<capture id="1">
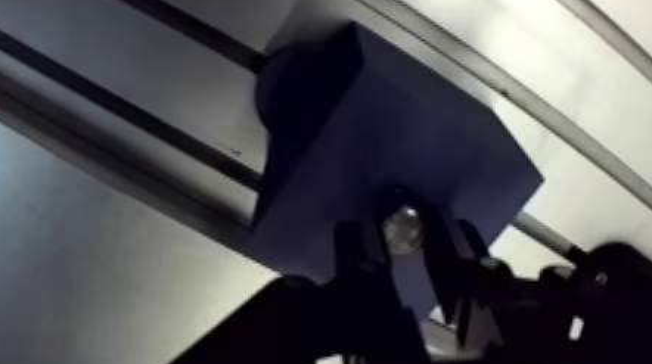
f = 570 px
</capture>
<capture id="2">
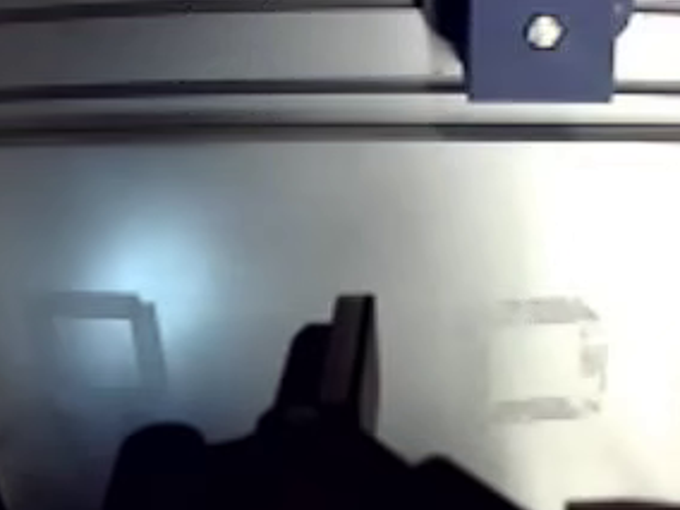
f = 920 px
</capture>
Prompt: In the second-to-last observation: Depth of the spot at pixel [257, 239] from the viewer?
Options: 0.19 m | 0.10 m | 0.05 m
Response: 0.19 m

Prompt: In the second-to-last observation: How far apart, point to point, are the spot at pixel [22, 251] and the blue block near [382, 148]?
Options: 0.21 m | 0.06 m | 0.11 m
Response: 0.21 m

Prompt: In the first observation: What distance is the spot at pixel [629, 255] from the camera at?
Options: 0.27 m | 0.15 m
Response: 0.27 m

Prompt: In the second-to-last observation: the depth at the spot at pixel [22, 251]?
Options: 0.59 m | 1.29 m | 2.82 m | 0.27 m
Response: 0.27 m

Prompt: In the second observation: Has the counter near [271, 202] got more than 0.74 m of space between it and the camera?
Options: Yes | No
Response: No

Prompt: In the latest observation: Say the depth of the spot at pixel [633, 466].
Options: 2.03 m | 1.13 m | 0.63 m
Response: 0.63 m

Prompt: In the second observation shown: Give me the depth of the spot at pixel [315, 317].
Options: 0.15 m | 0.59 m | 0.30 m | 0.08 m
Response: 0.59 m

